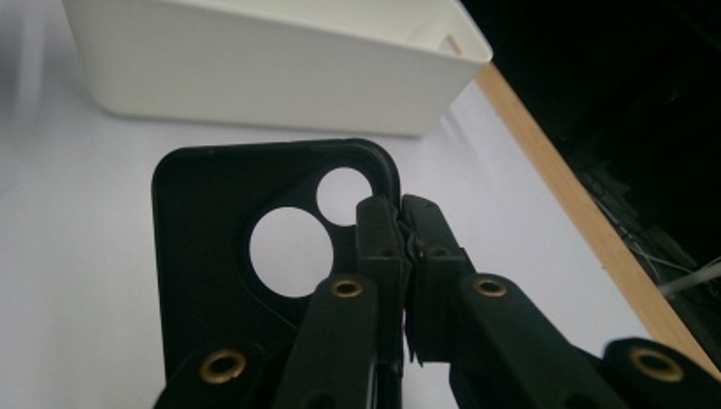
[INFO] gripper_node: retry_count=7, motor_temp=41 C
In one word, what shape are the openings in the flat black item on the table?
Round

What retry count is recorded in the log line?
The recorded retry count is 7.

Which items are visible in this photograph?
A phone case, a bin, a table and gripper jaws

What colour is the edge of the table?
The edge of the table is light brown.

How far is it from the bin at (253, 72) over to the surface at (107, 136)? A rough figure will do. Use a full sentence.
The straight-line distance between the bin at (253, 72) and the surface at (107, 136) is 10 centimeters.

